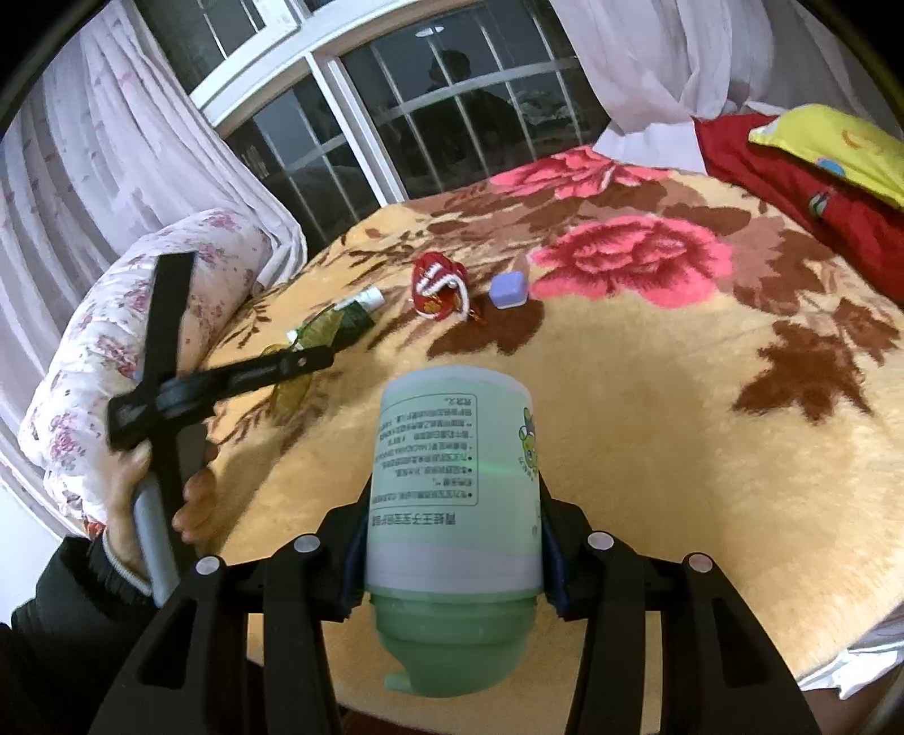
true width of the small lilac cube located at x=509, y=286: 3.5 centimeters
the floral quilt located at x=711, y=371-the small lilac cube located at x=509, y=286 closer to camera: the floral quilt
